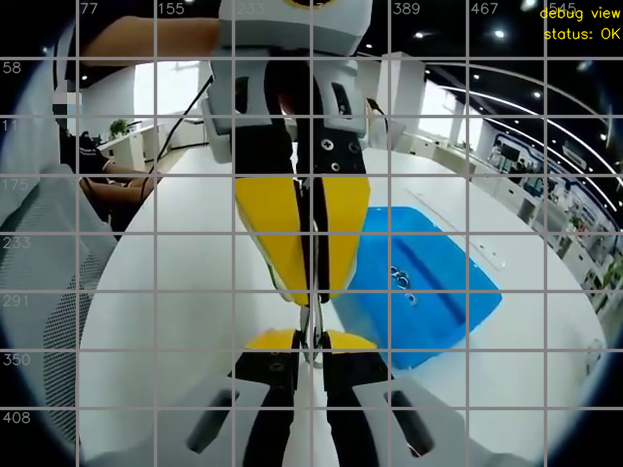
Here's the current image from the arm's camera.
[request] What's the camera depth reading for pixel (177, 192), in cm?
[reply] 32.7
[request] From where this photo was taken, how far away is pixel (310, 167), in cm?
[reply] 8.1
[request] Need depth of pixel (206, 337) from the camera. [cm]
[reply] 13.5
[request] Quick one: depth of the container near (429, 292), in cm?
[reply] 19.7
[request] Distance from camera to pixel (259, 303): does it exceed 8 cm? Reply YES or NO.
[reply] YES
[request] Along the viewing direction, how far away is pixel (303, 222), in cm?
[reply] 7.4
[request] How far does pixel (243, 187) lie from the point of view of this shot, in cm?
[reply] 6.5
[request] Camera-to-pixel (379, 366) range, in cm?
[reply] 6.8
